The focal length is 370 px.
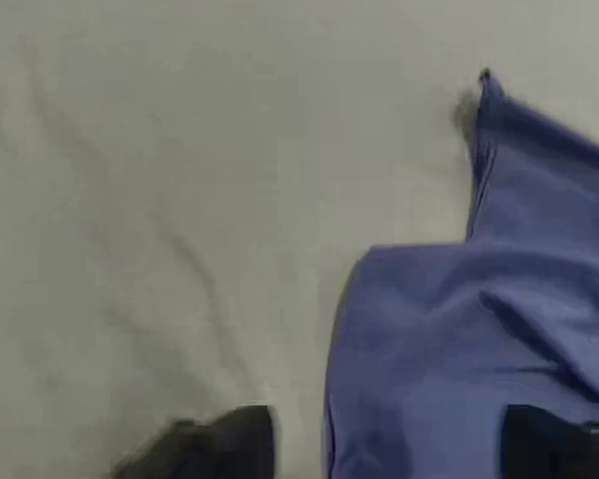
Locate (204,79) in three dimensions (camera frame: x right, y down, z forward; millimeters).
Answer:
(-73, -115, 255)

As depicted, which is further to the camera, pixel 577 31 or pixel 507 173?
pixel 577 31

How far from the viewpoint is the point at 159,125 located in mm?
231

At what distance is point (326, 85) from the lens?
256 millimetres

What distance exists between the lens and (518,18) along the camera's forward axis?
1.180 feet

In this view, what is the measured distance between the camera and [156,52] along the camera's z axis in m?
0.271

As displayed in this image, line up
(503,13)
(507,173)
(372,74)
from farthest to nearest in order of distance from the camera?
(503,13), (372,74), (507,173)

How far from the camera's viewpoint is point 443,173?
223mm

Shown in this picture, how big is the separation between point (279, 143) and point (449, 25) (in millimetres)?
248

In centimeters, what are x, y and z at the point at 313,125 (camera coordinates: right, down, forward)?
(0.8, -7.4, 23.5)

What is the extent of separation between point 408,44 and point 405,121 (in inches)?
4.25

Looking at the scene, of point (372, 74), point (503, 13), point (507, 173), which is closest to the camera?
point (507, 173)

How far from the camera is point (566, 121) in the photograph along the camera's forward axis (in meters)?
0.259

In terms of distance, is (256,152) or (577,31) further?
(577,31)

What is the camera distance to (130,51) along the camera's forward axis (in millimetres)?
272

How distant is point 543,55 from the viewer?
0.315 metres

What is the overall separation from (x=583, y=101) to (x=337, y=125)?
26.6 centimetres

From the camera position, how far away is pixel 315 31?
29.6cm

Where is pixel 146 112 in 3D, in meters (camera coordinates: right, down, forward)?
(-0.107, -0.085, 0.236)

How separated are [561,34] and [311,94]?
382mm

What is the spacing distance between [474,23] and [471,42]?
5.2 centimetres

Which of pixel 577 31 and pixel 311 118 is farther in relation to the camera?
pixel 577 31

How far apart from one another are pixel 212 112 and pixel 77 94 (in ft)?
0.384
